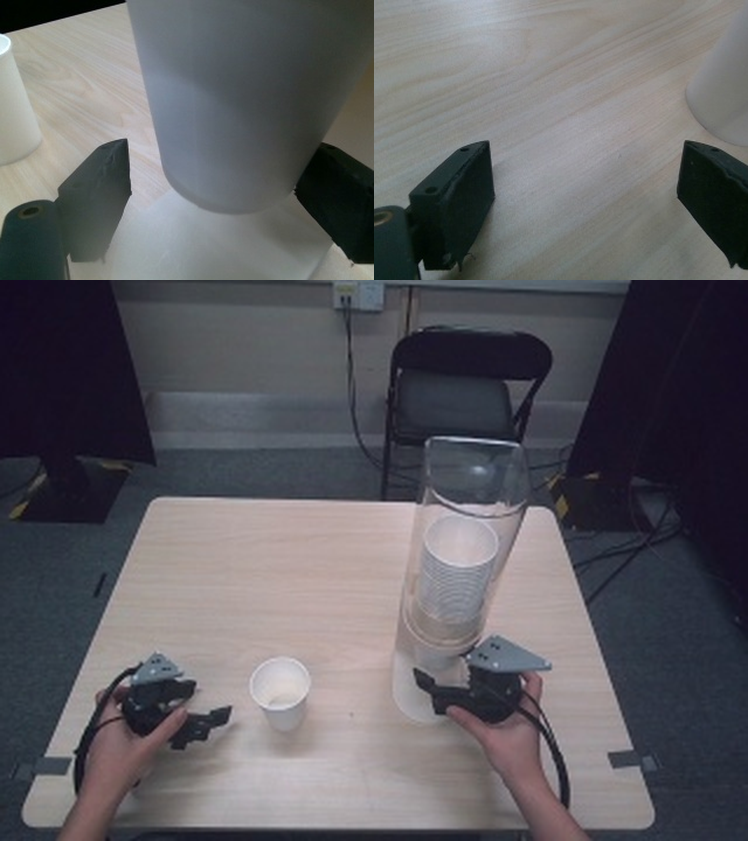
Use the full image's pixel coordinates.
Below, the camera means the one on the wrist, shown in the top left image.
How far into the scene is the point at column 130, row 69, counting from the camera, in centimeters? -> 35.3 cm
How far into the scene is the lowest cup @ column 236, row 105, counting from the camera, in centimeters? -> 5.3 cm
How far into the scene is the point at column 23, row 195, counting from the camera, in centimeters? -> 19.6 cm
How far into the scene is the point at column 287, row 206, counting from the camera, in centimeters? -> 17.2 cm
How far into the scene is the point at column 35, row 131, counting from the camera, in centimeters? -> 23.4 cm
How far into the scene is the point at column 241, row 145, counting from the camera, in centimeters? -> 6.0 cm
